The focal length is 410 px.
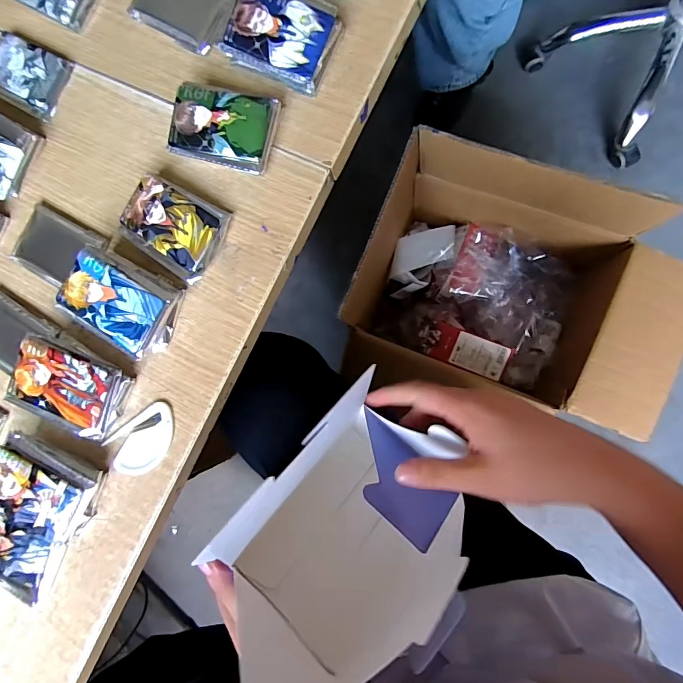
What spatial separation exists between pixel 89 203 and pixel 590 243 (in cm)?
69.4

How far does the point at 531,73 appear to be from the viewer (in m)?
1.04

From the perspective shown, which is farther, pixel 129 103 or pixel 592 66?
pixel 592 66

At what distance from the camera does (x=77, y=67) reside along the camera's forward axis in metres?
0.42

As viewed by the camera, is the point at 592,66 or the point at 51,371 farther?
the point at 592,66

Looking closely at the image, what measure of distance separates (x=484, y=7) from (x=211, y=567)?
2.872 ft

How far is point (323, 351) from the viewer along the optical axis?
3.568 ft

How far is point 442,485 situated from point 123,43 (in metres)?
0.52

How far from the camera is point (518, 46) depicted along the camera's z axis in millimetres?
1044

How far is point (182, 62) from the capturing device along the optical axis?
40.0cm

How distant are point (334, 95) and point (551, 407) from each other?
0.52 m

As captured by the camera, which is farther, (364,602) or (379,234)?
(379,234)

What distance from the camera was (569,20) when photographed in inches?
38.53

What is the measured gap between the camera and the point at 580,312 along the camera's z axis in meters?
0.70

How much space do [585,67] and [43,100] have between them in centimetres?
118.9

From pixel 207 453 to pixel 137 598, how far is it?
0.39 metres

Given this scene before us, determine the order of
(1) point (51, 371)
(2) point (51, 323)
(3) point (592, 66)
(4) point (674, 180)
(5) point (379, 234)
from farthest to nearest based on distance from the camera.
(3) point (592, 66) → (4) point (674, 180) → (5) point (379, 234) → (2) point (51, 323) → (1) point (51, 371)

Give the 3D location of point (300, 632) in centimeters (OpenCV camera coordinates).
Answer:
(-3.4, 24.1, 33.8)

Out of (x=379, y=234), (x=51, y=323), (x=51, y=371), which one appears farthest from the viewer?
(x=379, y=234)

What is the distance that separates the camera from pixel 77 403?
34.5 centimetres

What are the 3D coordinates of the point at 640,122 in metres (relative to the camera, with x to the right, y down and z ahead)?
(0.672, -0.493, 0.918)

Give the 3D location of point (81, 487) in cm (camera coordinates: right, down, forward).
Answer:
(-21.8, 12.3, 34.3)

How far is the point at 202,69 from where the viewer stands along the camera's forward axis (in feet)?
1.29
